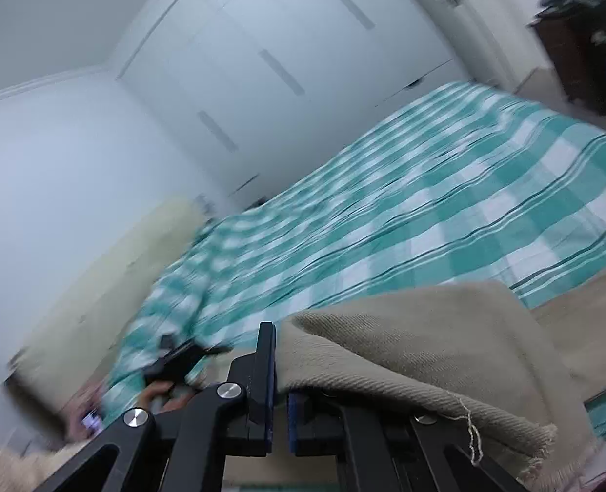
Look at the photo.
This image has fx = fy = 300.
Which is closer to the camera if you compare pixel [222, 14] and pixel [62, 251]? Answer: Pixel [62, 251]
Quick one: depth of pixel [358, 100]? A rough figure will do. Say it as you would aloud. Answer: Two hundred twelve centimetres
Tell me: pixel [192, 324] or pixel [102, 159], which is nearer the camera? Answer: Pixel [192, 324]
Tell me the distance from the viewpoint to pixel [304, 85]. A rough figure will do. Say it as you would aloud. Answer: Two hundred twelve centimetres
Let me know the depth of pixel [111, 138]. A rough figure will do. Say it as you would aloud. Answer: One hundred ninety centimetres
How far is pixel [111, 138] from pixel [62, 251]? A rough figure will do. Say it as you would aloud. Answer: One hundred eleven centimetres
